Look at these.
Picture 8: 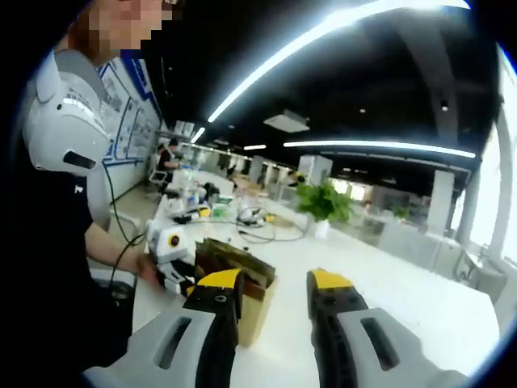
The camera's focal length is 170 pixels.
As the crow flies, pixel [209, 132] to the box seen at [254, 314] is 618 cm.
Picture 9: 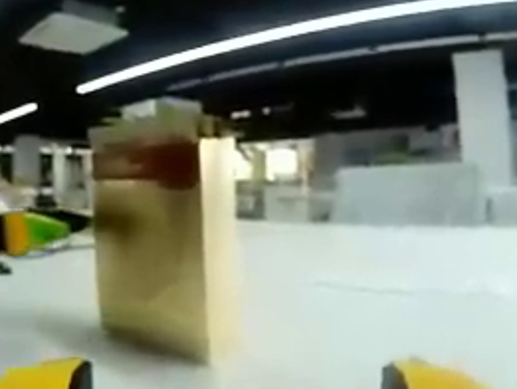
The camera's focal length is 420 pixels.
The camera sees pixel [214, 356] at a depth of 27 cm.
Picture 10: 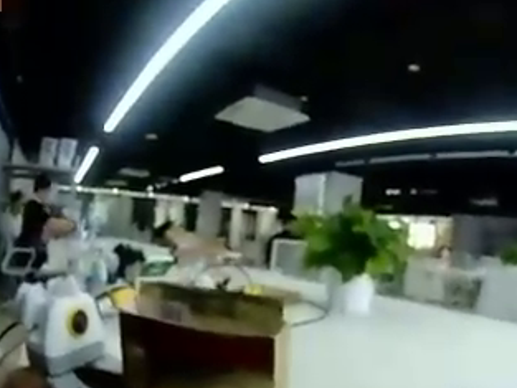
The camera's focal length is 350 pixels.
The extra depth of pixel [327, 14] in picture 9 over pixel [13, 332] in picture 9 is 370 cm.
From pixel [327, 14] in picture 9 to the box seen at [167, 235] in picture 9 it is 423 cm.
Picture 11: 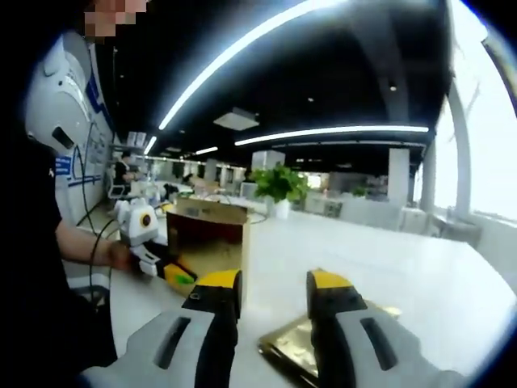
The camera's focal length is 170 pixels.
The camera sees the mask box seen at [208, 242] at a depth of 22 cm.
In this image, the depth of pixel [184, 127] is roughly 463 cm.
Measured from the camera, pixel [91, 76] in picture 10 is 400 cm away.
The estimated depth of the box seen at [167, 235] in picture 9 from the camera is 28 cm.
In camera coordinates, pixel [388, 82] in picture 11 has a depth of 184 cm.
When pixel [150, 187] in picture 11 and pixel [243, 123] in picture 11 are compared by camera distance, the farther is pixel [243, 123] in picture 11.
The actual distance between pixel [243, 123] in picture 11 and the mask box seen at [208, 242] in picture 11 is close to 443 cm.
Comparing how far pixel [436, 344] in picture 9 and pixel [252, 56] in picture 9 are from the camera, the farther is pixel [252, 56] in picture 9.
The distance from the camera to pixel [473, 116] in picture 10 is 363 cm.
